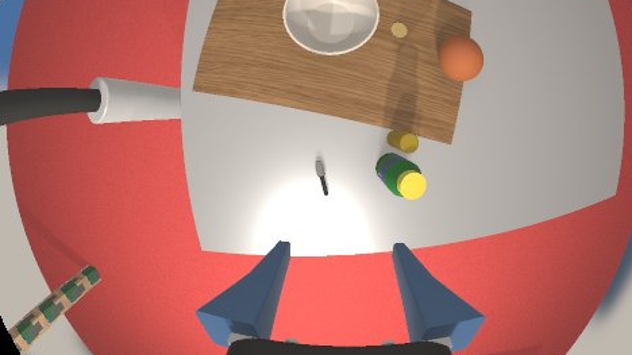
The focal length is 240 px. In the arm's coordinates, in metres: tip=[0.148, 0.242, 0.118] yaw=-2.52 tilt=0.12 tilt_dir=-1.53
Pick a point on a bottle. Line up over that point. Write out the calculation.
Bottle: at (401, 176)
Spot straight below the gripper: (333, 176)
Offset right in the picture ≈ 0.070 m
Offset up in the picture ≈ 0.022 m
Picture right, in the arm's axes = (cos(yaw), sin(yaw)) = (cos(-2.52), sin(-2.52)) = (-0.813, -0.582)
Picture up, in the arm's axes = (-sin(yaw), cos(yaw)) = (0.582, -0.813)
Move = offset right * picture right + offset up * picture up = 0.070 * (-0.813, -0.582) + 0.022 * (0.582, -0.813) = (-0.044, -0.059) m
New position = tip + move = (0.148, 0.242) + (-0.044, -0.059) = (0.104, 0.183) m
Distance to move = sqrt((-0.044)^2 + (-0.059)^2) = 0.074 m
Lined up already (within 0.02 m)? 0.074 >= 0.02, so no
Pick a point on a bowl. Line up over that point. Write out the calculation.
Bowl: at (331, 14)
Spot straight below the gripper: (333, 176)
Offset right in the picture ≈ -0.007 m
Offset up in the picture ≈ 0.232 m
Picture right, in the arm's axes = (cos(yaw), sin(yaw)) = (cos(-2.52), sin(-2.52)) = (-0.813, -0.582)
Picture up, in the arm's axes = (-sin(yaw), cos(yaw)) = (0.582, -0.813)
Move = offset right * picture right + offset up * picture up = -0.007 * (-0.813, -0.582) + 0.232 * (0.582, -0.813) = (0.141, -0.185) m
New position = tip + move = (0.148, 0.242) + (0.141, -0.185) = (0.289, 0.057) m
Distance to move = sqrt(0.141^2 + (-0.185)^2) = 0.233 m
Lined up already (within 0.02 m)? 0.233 >= 0.02, so no
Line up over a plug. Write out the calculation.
Plug: at (322, 174)
Spot straight below the gripper: (333, 176)
Offset right in the picture ≈ -0.017 m
Offset up in the picture ≈ 0.004 m
Picture right, in the arm's axes = (cos(yaw), sin(yaw)) = (cos(-2.52), sin(-2.52)) = (-0.813, -0.582)
Picture up, in the arm's axes = (-sin(yaw), cos(yaw)) = (0.582, -0.813)
Move = offset right * picture right + offset up * picture up = -0.017 * (-0.813, -0.582) + 0.004 * (0.582, -0.813) = (0.016, 0.007) m
New position = tip + move = (0.148, 0.242) + (0.016, 0.007) = (0.164, 0.249) m
Distance to move = sqrt(0.016^2 + 0.007^2) = 0.017 m
Lined up already (within 0.02 m)? 0.017 < 0.02, so yes
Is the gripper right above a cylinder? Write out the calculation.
Cylinder: at (403, 141)
Spot straight below the gripper: (333, 176)
Offset right in the picture ≈ 0.077 m
Offset up in the picture ≈ 0.057 m
Picture right, in the arm's axes = (cos(yaw), sin(yaw)) = (cos(-2.52), sin(-2.52)) = (-0.813, -0.582)
Picture up, in the arm's axes = (-sin(yaw), cos(yaw)) = (0.582, -0.813)
Move = offset right * picture right + offset up * picture up = 0.077 * (-0.813, -0.582) + 0.057 * (0.582, -0.813) = (-0.029, -0.091) m
New position = tip + move = (0.148, 0.242) + (-0.029, -0.091) = (0.119, 0.151) m
Distance to move = sqrt((-0.029)^2 + (-0.091)^2) = 0.096 m
Lined up (within 0.02 m)? 0.096 >= 0.02, so no
